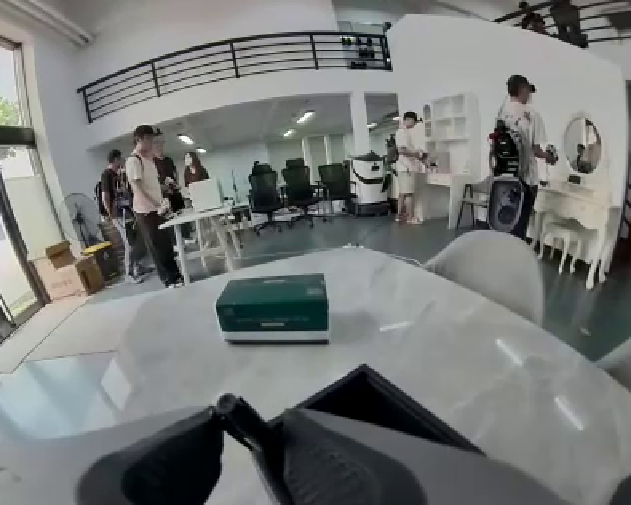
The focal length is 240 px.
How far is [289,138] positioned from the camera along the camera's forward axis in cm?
625.3

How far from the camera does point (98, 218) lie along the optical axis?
3.291m

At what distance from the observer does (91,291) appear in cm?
247.4

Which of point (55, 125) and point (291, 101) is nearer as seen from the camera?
point (55, 125)

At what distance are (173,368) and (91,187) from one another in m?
5.214

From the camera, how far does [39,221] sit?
7.448 ft

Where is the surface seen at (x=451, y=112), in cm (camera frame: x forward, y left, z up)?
(353.0, -219.4, 219.8)

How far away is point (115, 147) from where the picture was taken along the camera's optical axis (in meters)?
3.876

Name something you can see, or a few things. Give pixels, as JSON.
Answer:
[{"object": "thin black marker", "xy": [240, 432]}, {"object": "pen holder", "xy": [384, 397]}]

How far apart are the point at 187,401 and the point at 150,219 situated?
2311 mm

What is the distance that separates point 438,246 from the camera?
302.5cm

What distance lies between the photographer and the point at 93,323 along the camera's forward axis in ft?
5.818

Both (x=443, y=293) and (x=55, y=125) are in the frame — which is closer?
(x=443, y=293)

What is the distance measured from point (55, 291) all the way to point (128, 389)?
4.095 metres

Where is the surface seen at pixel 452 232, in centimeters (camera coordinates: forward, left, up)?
(352.5, -203.6, 32.8)

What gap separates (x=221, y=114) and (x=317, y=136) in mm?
2646

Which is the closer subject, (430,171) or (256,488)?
(256,488)

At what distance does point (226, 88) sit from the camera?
3971mm
